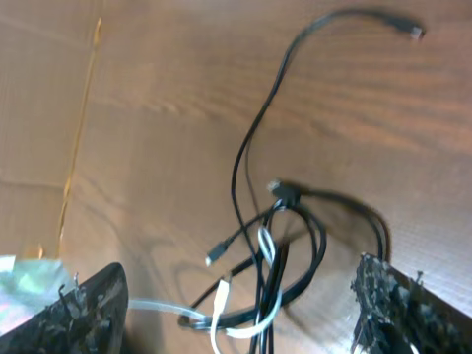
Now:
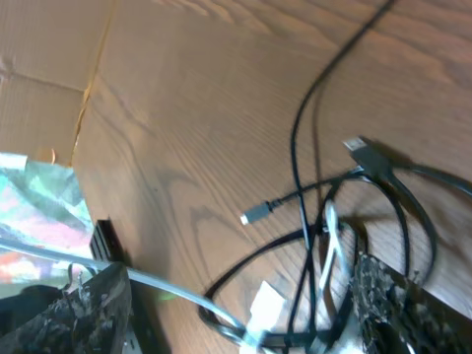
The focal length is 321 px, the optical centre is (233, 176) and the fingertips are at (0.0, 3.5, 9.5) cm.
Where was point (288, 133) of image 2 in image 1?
[231, 187]
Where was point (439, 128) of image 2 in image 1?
[319, 164]
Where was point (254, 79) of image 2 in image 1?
[201, 152]
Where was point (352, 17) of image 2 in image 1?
[256, 100]
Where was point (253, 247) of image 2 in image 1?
[218, 278]
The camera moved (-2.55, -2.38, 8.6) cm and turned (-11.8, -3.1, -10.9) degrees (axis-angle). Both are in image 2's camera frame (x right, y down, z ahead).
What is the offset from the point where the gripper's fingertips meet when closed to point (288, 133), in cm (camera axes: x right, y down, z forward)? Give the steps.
Match in image 1: (231, 187)
Lens distortion: small
Without the rotation = (231, 187) rotated by (11.8, 3.1, 10.9) degrees = (253, 122)
Shift in x = 253 − 288 = -35 px
Pixels from centre = 253 − 233 = 20 px
Depth = (focal length × move right − pixels from centre × move ahead) / shift = (321 × (-2.55) − 20 × 8.6) / (-35) = (-818.55 − 172) / (-35) = -990.55 / (-35) = 28.3 cm
Right of the camera = (x − centre x) × depth / focal length = (288 − 233) × 28.3 / 321 = 4.8 cm
Down from the camera = (y − centre y) × depth / focal length = (133 − 176) × 28.3 / 321 = -3.8 cm
From the fingertips = (right, down, depth) − fingertips = (4.8, -3.8, 28.3) − (0.0, 3.5, 9.5) = (4.8, -7.3, 18.8) cm
Between the fingers? no
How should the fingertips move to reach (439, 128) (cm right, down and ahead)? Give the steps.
Match in image 1: (319, 164)
Lens distortion: small
Without the rotation = (319, 164) rotated by (11.8, 3.1, 10.9) degrees = (347, 115)
Shift in x = 347 − 439 = -92 px
Pixels from centre = 347 − 233 = 114 px
Depth = (focal length × move right − pixels from centre × move ahead) / shift = (321 × (-2.55) − 114 × 8.6) / (-92) = (-818.55 − 980.4) / (-92) = -1798.95 / (-92) = 19.6 cm
Right of the camera = (x − centre x) × depth / focal length = (439 − 233) × 19.6 / 321 = 12.6 cm
Down from the camera = (y − centre y) × depth / focal length = (128 − 176) × 19.6 / 321 = -2.9 cm
From the fingertips = (right, down, depth) − fingertips = (12.6, -2.9, 19.6) − (0.0, 3.5, 9.5) = (12.6, -6.4, 10.1) cm
Between the fingers? no
